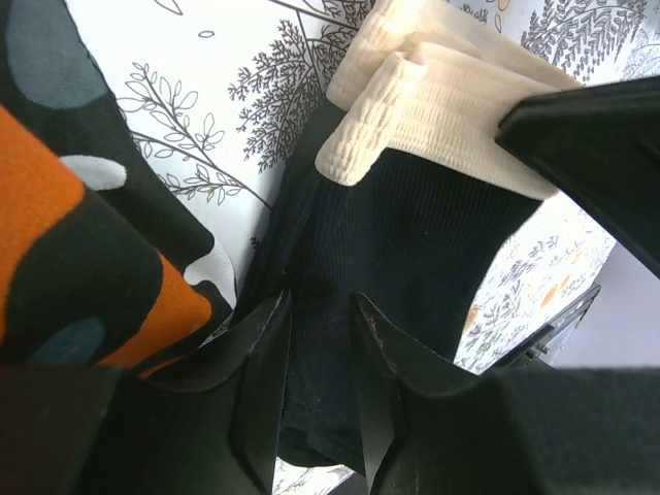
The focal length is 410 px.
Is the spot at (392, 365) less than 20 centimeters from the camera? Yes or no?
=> yes
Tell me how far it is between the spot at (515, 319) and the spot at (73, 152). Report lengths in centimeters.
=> 44 centimeters
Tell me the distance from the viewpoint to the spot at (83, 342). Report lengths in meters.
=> 0.06 meters
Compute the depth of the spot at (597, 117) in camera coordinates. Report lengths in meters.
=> 0.11 meters
